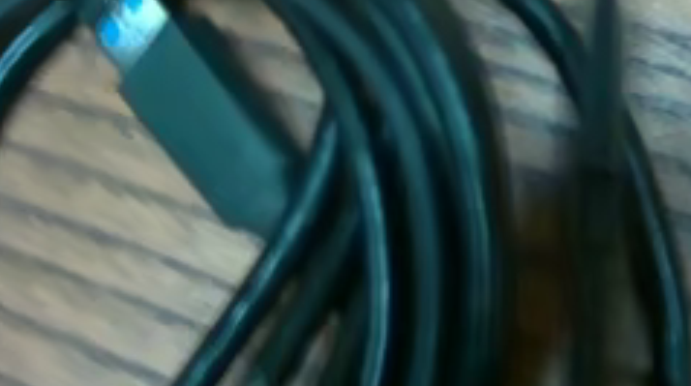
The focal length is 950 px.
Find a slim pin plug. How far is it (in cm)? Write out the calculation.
Pixel: (187, 88)
Edges: (154, 132), (245, 70)
Size in pixels = √((245 − 154)² + (132 − 70)²) = 110 px
Physical size ≈ 1.4 cm
Distance = focal length × physical size ÷ size in pixels = 950 × 1.4 ÷ 110 = 12.1 cm
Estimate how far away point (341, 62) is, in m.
0.12
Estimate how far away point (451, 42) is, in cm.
11.1
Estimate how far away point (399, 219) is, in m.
0.11
